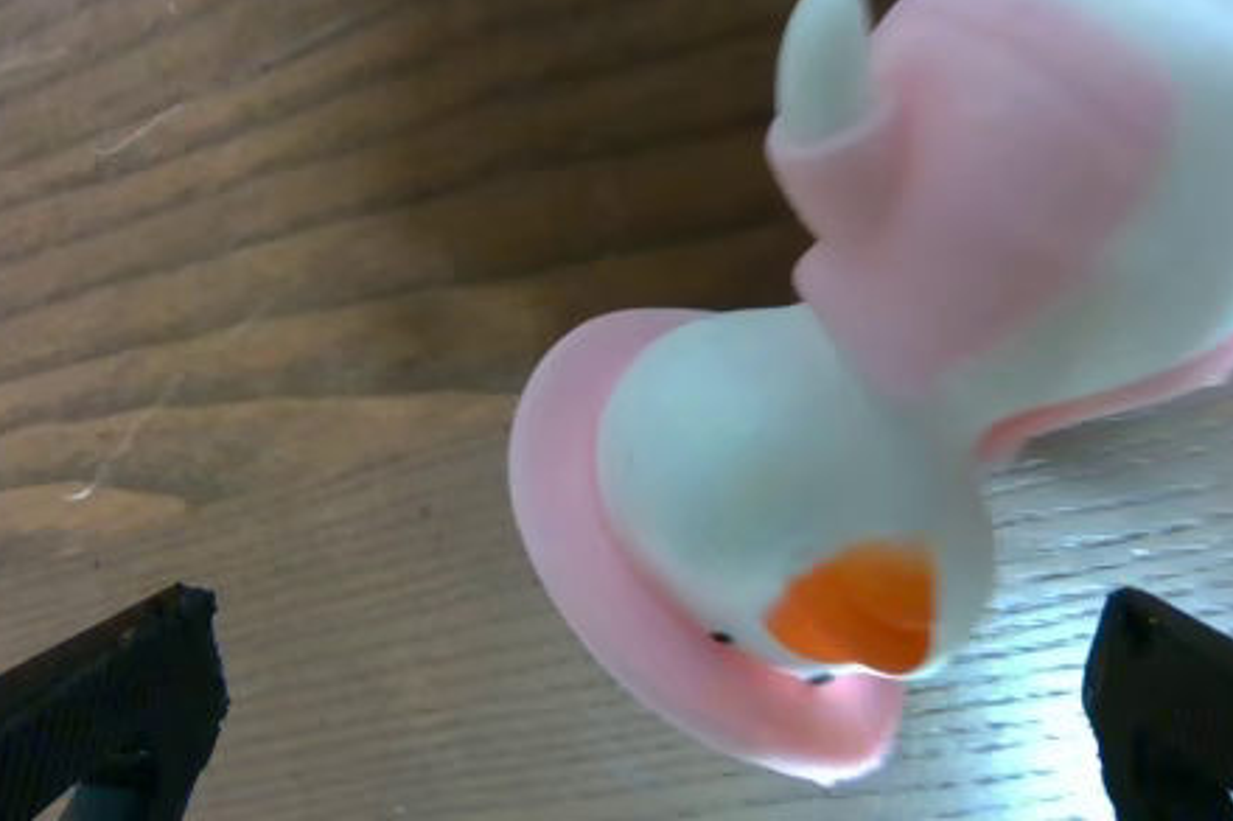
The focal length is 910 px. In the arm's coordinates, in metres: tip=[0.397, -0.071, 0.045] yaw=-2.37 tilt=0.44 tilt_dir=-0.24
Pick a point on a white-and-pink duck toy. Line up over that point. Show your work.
White-and-pink duck toy: pixel (1055, 147)
Spot straight below the gripper: (648, 610)
Gap right in the image ≈ 0.040 m
Gap up in the image ≈ 0.051 m
Image right, in the arm's axes = (cos(yaw), sin(yaw)) = (cos(-2.37), sin(-2.37)) = (-0.717, -0.697)
Image up, in the arm's axes = (-sin(yaw), cos(yaw)) = (0.697, -0.717)
Move = gap right × image right + gap up × image up = 0.040 × (-0.717, -0.697) + 0.051 × (0.697, -0.717) = (0.007, -0.064) m
New position = tip + move = (0.397, -0.071) + (0.007, -0.064) = (0.404, -0.135) m
Length of the move = √(0.007² + (-0.064)²) = 0.064 m
Lined up already (within 0.02 m)? 0.064 ≥ 0.02, so no
